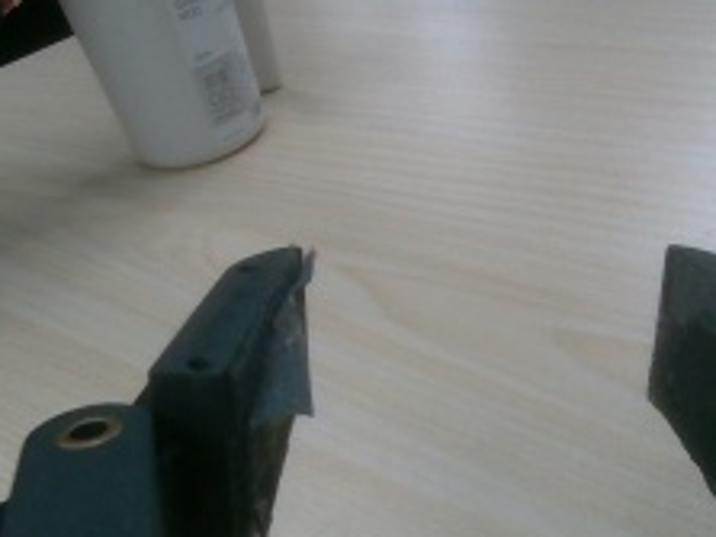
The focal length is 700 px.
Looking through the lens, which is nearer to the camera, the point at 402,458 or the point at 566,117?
the point at 402,458

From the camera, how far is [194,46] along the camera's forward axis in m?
0.319

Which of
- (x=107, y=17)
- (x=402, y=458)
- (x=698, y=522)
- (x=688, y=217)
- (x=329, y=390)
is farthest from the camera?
(x=107, y=17)

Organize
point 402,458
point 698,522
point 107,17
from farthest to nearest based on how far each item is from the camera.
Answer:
point 107,17, point 402,458, point 698,522

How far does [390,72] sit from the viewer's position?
0.404m

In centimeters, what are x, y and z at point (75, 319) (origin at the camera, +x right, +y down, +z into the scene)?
(-10.3, 1.9, 26.8)

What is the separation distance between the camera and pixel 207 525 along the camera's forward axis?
2.85 inches

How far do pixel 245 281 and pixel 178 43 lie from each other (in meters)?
0.257

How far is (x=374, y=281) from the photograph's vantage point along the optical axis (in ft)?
0.813

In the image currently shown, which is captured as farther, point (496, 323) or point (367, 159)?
point (367, 159)

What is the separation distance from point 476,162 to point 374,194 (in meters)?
0.048

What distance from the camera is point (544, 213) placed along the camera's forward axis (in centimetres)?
25.9

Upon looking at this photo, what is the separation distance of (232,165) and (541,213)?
0.158 m

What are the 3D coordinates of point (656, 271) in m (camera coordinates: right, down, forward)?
(0.097, 0.001, 0.219)

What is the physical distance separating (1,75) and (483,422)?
51.4 centimetres

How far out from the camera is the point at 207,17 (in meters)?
0.317

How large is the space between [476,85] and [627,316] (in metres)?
0.196

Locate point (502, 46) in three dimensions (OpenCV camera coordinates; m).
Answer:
(0.086, -0.131, 0.404)

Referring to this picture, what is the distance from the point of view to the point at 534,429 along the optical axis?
182 mm

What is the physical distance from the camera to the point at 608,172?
27.3 cm

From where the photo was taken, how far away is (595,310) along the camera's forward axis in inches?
8.32

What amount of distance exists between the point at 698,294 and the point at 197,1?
0.916ft
